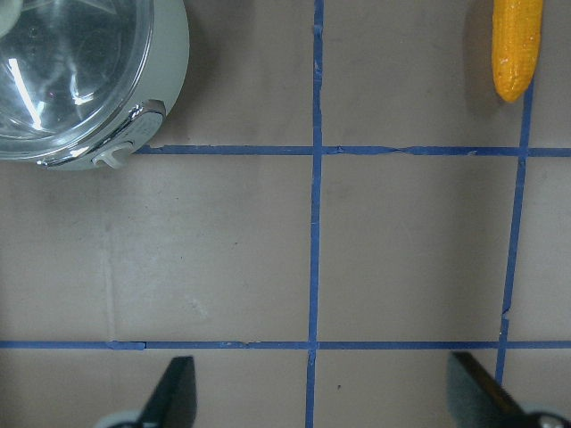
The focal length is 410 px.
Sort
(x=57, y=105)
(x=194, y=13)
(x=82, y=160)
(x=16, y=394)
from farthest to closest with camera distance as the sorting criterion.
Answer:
(x=16, y=394) > (x=194, y=13) > (x=82, y=160) > (x=57, y=105)

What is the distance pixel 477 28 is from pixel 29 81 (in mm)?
443

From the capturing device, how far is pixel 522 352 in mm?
515

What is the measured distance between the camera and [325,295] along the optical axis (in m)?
0.498

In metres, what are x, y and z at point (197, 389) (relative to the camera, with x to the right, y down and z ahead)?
(-0.117, 0.223, 0.516)

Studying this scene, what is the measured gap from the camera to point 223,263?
1.607 ft

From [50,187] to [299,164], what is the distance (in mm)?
286

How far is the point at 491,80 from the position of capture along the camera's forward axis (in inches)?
18.07

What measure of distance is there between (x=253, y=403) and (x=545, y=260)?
399 mm

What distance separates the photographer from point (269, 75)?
17.86 inches

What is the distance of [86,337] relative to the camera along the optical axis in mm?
503

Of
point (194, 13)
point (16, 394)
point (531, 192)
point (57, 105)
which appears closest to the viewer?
point (57, 105)

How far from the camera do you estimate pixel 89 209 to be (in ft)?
1.562

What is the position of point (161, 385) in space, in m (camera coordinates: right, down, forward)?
(-0.039, 0.052, 0.124)

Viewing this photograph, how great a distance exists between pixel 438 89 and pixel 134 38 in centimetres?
31.8

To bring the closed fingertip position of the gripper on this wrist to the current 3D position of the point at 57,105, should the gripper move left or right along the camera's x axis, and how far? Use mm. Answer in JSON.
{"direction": "left", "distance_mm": 204}

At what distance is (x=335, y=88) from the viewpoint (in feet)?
1.501

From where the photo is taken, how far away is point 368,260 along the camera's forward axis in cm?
49.2

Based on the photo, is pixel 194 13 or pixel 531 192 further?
pixel 531 192

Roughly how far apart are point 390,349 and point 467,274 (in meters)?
0.131

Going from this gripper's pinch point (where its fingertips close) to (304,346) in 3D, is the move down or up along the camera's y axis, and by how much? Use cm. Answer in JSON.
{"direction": "down", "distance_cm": 10.7}

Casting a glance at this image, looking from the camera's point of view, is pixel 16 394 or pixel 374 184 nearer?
pixel 374 184

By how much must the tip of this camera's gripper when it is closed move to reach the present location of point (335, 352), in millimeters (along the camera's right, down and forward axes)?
(44, 115, 351)

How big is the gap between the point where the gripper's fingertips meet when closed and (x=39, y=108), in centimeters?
31.8

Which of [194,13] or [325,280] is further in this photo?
[325,280]

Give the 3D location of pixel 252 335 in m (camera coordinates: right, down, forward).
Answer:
(-0.047, 0.153, 0.506)

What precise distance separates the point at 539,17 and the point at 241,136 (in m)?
0.331
